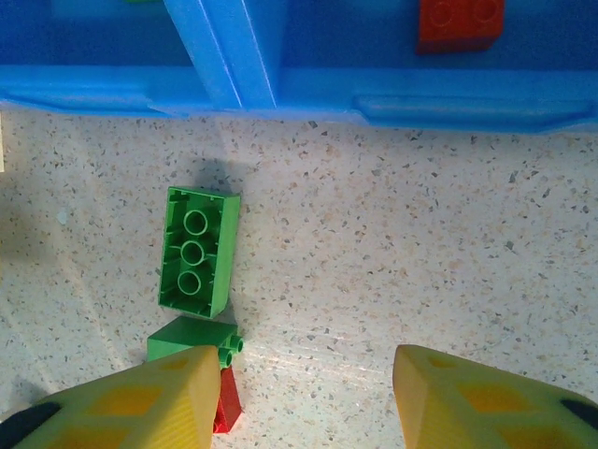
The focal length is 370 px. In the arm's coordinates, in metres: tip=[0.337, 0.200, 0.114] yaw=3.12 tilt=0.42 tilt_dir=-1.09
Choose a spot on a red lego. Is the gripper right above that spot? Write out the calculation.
Red lego: at (453, 25)
Where the gripper would land: (345, 276)
Offset right in the image: about 0.046 m
Offset up in the image: about 0.110 m
Image right, in the arm's axes = (cos(yaw), sin(yaw)) = (cos(3.12), sin(3.12)) = (-1.000, 0.022)
Image up, in the arm's axes = (-sin(yaw), cos(yaw)) = (-0.022, -1.000)
Move = offset right * image right + offset up * image up = 0.046 * (-1.000, 0.022) + 0.110 * (-0.022, -1.000) = (-0.048, -0.109) m
Goal = tip + move = (0.337, 0.200) + (-0.048, -0.109) = (0.289, 0.091) m
Distance to move = sqrt((-0.048)^2 + (-0.109)^2) = 0.119 m
Lined up (within 0.02 m)? 0.119 >= 0.02, so no
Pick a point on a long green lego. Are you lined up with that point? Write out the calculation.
Long green lego: at (202, 219)
Where the gripper would land: (345, 276)
Offset right in the image: about -0.072 m
Offset up in the image: about 0.031 m
Image right, in the arm's axes = (cos(yaw), sin(yaw)) = (cos(3.12), sin(3.12)) = (-1.000, 0.022)
Image up, in the arm's axes = (-sin(yaw), cos(yaw)) = (-0.022, -1.000)
Move = offset right * image right + offset up * image up = -0.072 * (-1.000, 0.022) + 0.031 * (-0.022, -1.000) = (0.071, -0.033) m
Goal = tip + move = (0.337, 0.200) + (0.071, -0.033) = (0.408, 0.167) m
Distance to move = sqrt(0.071^2 + (-0.033)^2) = 0.078 m
Lined up (within 0.02 m)? 0.078 >= 0.02, so no
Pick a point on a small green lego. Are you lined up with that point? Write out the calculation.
Small green lego: at (185, 332)
Where the gripper would land: (345, 276)
Offset right in the image: about -0.084 m
Offset up in the image: about -0.030 m
Image right, in the arm's axes = (cos(yaw), sin(yaw)) = (cos(3.12), sin(3.12)) = (-1.000, 0.022)
Image up, in the arm's axes = (-sin(yaw), cos(yaw)) = (-0.022, -1.000)
Move = offset right * image right + offset up * image up = -0.084 * (-1.000, 0.022) + (-0.030) * (-0.022, -1.000) = (0.085, 0.028) m
Goal = tip + move = (0.337, 0.200) + (0.085, 0.028) = (0.422, 0.228) m
Distance to move = sqrt(0.085^2 + 0.028^2) = 0.089 m
Lined up (within 0.02 m)? 0.089 >= 0.02, so no
